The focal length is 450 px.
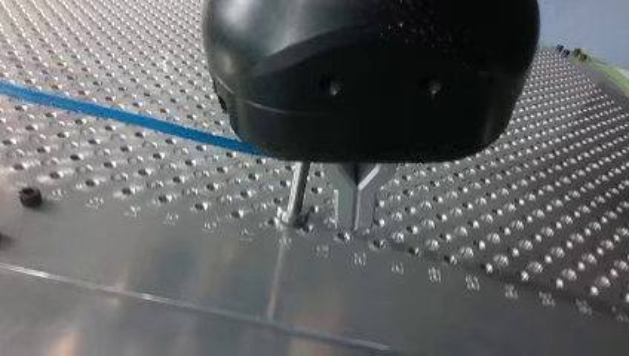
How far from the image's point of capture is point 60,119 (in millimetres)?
293

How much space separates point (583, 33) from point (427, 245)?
33.88 inches

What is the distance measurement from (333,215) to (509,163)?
0.183 metres

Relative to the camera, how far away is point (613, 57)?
86.0cm

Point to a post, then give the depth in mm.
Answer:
[297, 195], 243 mm

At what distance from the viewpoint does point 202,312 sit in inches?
7.39

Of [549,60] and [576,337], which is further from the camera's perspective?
[549,60]

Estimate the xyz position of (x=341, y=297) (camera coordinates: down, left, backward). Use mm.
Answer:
(51, -11, -209)

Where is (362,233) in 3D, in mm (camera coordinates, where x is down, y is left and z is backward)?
(26, -25, -252)

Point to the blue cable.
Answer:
[112, 111]

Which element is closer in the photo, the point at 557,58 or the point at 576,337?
the point at 576,337

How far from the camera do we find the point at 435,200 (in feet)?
0.988

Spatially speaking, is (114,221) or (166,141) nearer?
(114,221)

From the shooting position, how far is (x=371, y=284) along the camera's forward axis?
0.221 metres

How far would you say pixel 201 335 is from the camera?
17.8cm

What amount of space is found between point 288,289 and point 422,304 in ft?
0.210

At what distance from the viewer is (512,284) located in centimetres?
24.1

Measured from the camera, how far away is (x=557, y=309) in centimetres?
23.0

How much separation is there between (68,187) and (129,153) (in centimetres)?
4.5
